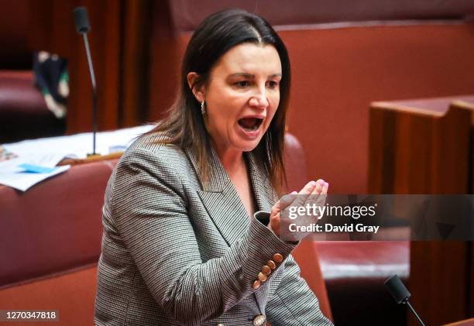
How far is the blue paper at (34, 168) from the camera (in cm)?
1219.1
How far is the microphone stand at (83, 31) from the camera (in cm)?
1271.7
